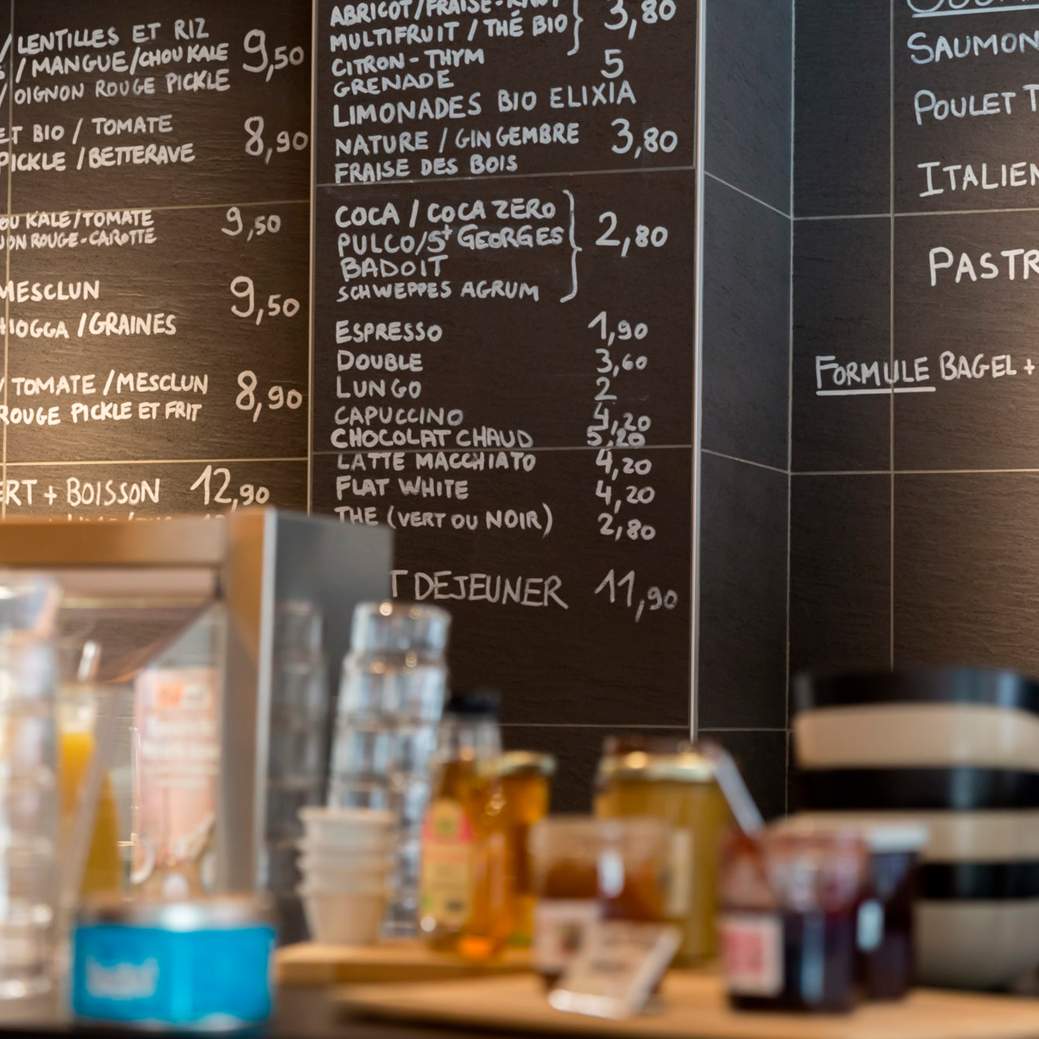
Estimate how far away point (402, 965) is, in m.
1.963
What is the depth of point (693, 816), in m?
1.912
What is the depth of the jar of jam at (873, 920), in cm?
182.7
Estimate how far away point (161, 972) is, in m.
1.787
